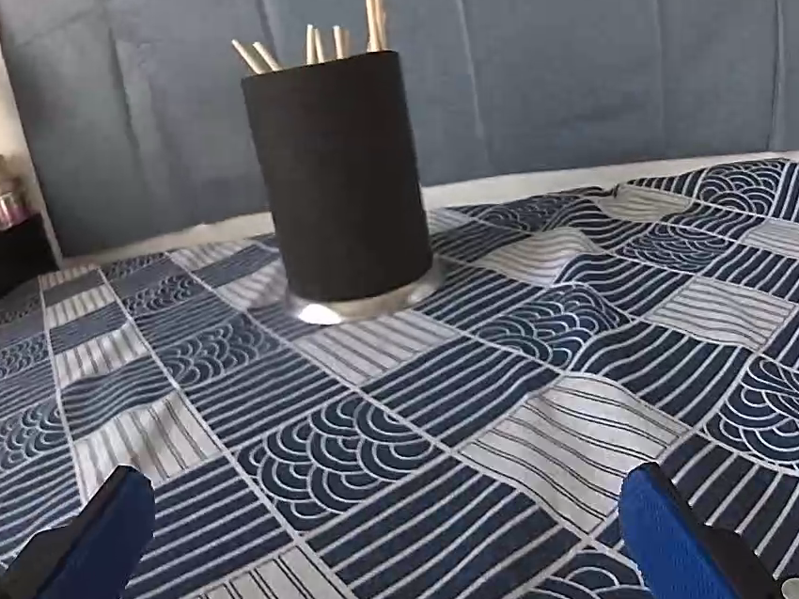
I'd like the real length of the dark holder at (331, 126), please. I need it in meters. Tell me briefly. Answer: I'd guess 0.162 m.
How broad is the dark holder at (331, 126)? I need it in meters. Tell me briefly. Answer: My estimate is 0.099 m.
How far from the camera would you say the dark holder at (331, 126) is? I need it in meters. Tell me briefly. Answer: I'd say 0.333 m.
